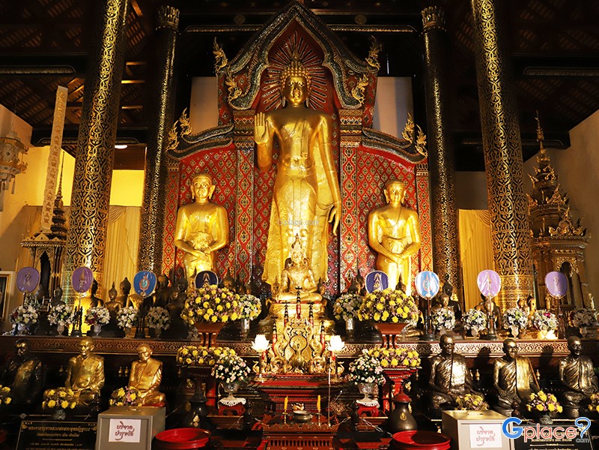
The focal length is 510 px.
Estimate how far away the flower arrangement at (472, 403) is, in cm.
502.0
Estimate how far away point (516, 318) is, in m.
6.477
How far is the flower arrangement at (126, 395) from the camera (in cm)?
503.5
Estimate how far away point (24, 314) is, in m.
6.633
